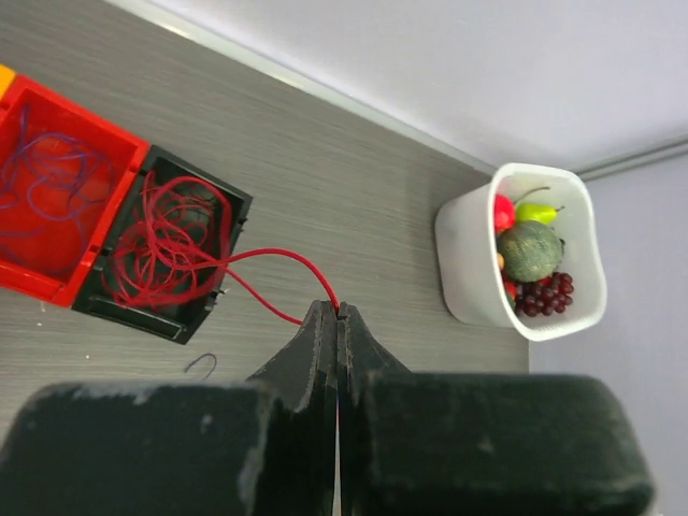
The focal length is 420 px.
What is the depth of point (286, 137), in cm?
62.1
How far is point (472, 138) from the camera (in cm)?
82.3
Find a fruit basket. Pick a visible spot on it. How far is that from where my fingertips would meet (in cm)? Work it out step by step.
Where the fingertips would meet: pixel (335, 312), depth ≈ 14.9 cm
Fruit basket: pixel (474, 282), depth ≈ 67.5 cm
Ahead = object depth − fingertip depth = 67.5 − 14.9 = 52.6 cm
Right of the fingertips ≈ 21.0 cm
Down from the fingertips ≈ 1.7 cm
Straight-line distance = √(ahead² + right² + down²) = √(52.6² + 21.0² + 1.7²) = 56.7 cm
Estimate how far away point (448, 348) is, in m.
0.75
